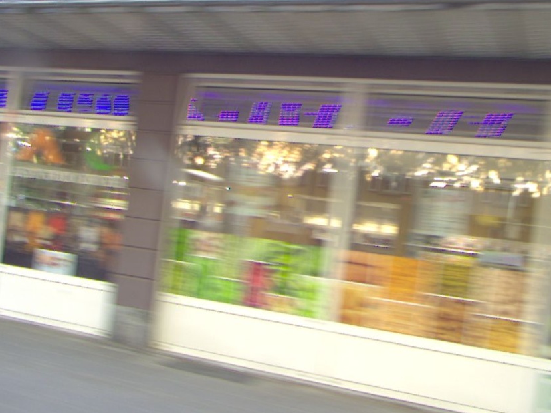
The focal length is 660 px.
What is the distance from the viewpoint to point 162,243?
7277 millimetres

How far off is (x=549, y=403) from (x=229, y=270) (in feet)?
11.1

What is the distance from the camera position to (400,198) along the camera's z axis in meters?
17.9

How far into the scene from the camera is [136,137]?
7507mm

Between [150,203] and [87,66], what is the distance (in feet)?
5.86

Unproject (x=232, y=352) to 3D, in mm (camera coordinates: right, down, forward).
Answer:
(-448, 1484, 6882)

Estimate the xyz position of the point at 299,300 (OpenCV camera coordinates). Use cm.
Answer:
(25, 93, 667)

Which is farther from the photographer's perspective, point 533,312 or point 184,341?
point 184,341

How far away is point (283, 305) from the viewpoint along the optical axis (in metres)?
6.71

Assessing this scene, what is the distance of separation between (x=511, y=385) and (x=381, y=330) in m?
1.29

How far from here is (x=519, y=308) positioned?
5754 millimetres

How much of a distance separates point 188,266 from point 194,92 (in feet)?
6.17

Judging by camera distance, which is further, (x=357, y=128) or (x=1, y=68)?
(x=1, y=68)

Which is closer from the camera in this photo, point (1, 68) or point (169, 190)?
point (169, 190)

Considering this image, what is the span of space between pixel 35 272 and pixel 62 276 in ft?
1.33

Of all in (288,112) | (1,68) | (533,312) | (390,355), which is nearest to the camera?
(533,312)

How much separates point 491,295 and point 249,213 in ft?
8.53

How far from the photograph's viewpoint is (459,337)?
5.94 meters

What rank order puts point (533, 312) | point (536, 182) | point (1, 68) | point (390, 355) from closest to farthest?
1. point (533, 312)
2. point (390, 355)
3. point (1, 68)
4. point (536, 182)

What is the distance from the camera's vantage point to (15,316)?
8.19 meters

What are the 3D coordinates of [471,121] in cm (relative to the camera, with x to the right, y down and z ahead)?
(209, -87, 700)

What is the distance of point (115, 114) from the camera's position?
881cm

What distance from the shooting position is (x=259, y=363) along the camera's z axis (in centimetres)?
676
